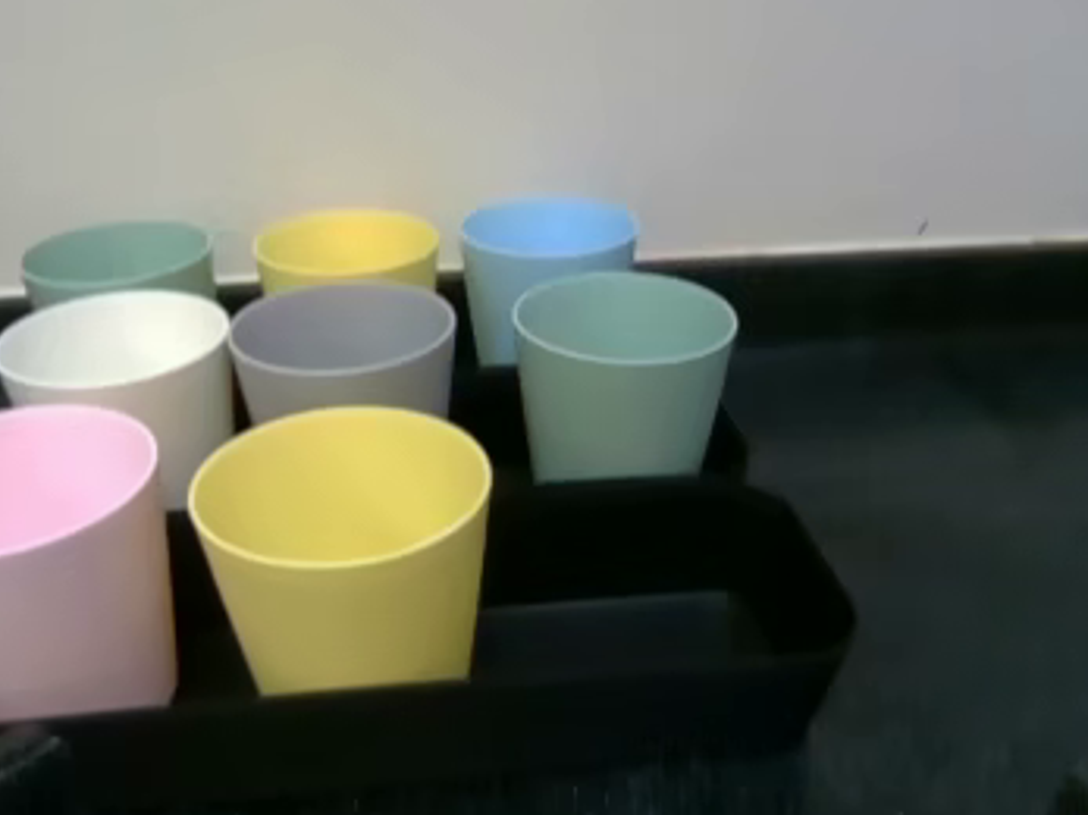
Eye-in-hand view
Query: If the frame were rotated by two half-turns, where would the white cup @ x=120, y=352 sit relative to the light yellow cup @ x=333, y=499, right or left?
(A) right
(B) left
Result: B
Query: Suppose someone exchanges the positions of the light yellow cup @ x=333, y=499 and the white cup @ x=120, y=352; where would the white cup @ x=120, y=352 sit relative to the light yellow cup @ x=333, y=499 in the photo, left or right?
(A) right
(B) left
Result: A
